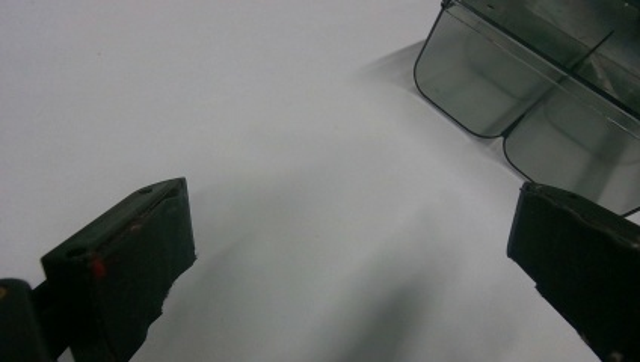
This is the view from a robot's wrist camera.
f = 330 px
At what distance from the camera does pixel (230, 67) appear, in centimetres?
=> 16.6
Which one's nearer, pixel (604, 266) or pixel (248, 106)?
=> pixel (604, 266)
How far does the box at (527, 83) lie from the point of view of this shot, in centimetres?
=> 14.5
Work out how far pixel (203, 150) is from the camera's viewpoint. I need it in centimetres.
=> 13.4
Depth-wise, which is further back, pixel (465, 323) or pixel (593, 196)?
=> pixel (593, 196)
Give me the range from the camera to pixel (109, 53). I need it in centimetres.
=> 15.4
